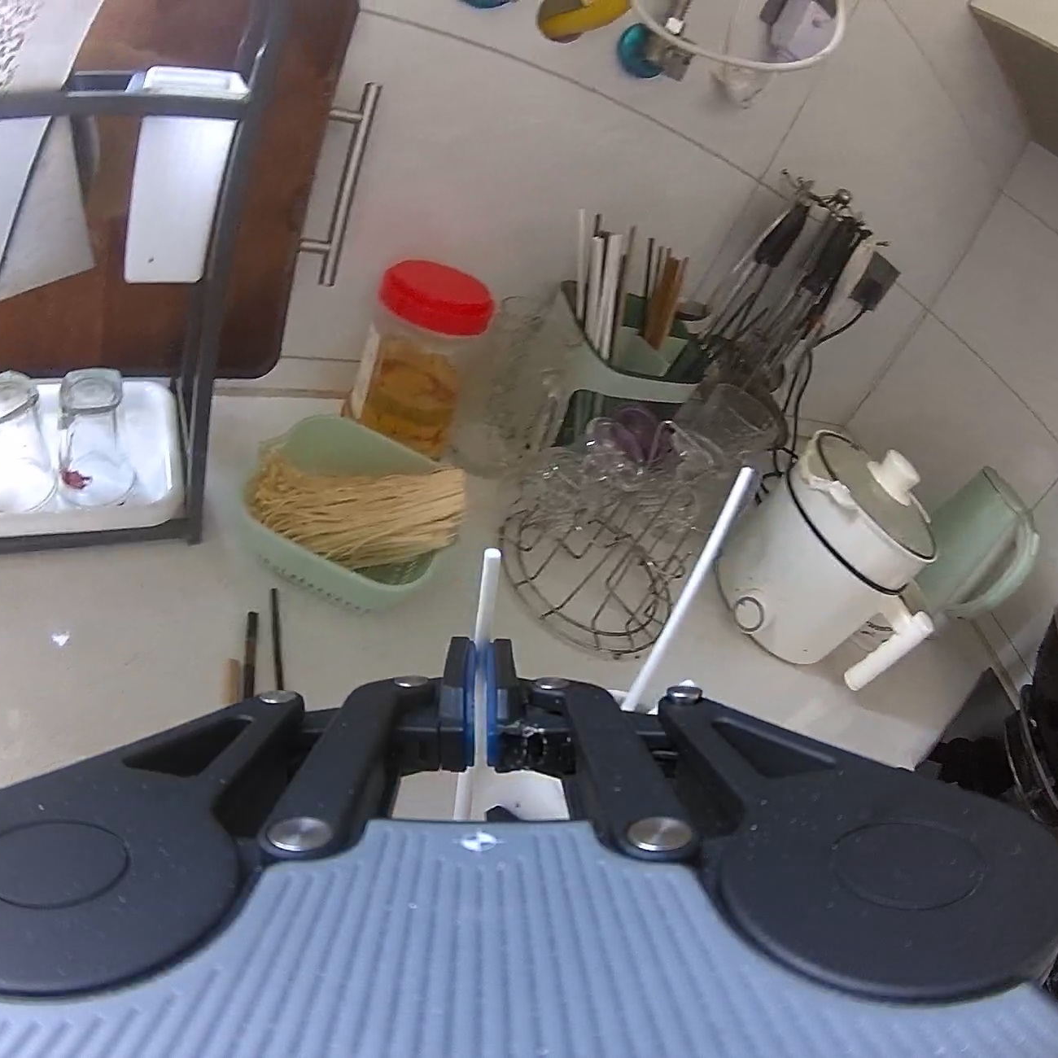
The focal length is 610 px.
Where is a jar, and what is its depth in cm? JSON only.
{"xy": [435, 306], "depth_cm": 44.0}
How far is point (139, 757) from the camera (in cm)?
7.1
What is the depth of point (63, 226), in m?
0.233
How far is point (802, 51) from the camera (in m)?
0.398
